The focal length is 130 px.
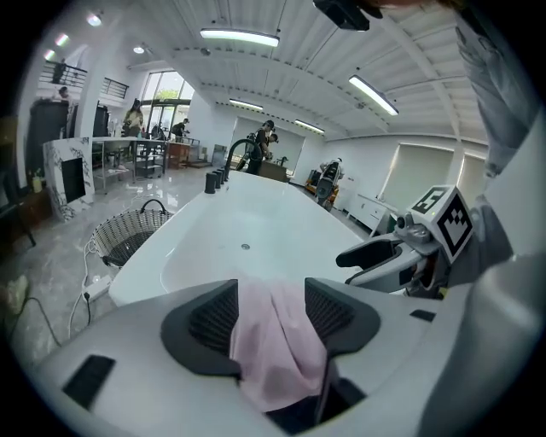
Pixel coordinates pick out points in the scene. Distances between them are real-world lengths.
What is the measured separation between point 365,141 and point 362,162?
79.1 cm

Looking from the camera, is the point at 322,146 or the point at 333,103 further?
the point at 322,146

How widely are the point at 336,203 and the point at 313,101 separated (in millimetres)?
3301

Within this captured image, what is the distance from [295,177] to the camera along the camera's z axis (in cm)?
535.3

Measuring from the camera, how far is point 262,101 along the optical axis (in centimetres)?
330.4

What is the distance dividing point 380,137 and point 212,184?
479.6 cm

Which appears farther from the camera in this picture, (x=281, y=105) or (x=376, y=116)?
(x=281, y=105)

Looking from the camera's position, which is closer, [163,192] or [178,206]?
[178,206]

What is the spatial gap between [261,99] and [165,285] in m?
4.992

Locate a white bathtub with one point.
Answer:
(255,217)

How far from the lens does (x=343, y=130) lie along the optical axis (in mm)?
3861

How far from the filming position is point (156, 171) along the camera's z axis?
7.753 feet

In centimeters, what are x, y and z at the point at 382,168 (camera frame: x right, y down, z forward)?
(307.0, -138.6, 284.4)

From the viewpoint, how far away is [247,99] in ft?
10.856

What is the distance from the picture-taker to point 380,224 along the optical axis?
8.015ft

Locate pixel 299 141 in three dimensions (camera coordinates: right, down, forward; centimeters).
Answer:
(106.9, -317.3, 481.8)

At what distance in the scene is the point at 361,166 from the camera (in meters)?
3.536

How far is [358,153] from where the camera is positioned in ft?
11.949
